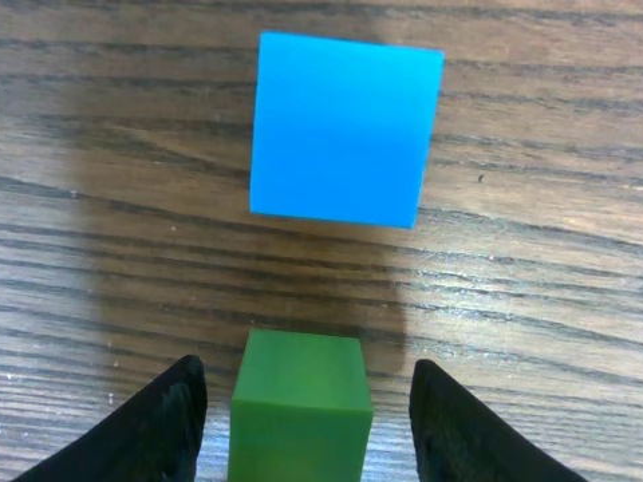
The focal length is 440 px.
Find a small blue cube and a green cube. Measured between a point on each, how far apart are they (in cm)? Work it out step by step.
Small blue cube: at (347, 93), depth ≈ 6.2 cm
Green cube: at (302, 406), depth ≈ 7.8 cm
Gap in the image plane ≈ 5.1 cm
Depth gap = 7.8 - 6.2 = 1.6 cm
Straight-line distance = √(gap in the image plane² + depth gap²) = √(5.1² + 1.6²) = 5.3 cm
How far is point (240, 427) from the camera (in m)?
0.07
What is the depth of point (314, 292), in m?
0.10
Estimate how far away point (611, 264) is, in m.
0.10
